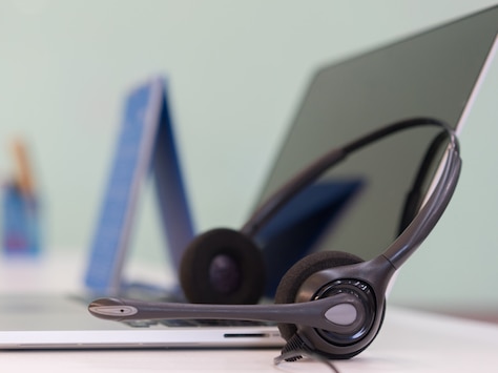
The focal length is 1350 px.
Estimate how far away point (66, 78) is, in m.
2.23
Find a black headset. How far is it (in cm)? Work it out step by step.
Pixel: (313, 282)
Endpoints: (99, 316), (452, 193)
Size in pixels = √((452 - 99)² + (316 - 193)²) = 374 px
True size ≈ 17.5 cm
Distance from the camera = focal length · true size / size in pixels = 1350 · 17.5 / 374 = 63.2 cm
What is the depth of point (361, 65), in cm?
92.8
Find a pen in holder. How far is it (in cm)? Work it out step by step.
Pixel: (20, 211)
Endpoints: (19, 141), (20, 255)
Size in pixels = √((20 - 19)² + (255 - 141)²) = 114 px
True size ≈ 14.9 cm
Distance from the camera = focal length · true size / size in pixels = 1350 · 14.9 / 114 = 176.4 cm
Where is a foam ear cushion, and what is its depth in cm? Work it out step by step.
Pixel: (303, 274)
Endpoints: (278, 330), (333, 251)
Size in pixels = √((333 - 278)² + (330 - 251)²) = 96 px
True size ≈ 4.6 cm
Distance from the camera = focal length · true size / size in pixels = 1350 · 4.6 / 96 = 64.7 cm
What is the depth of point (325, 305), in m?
0.62
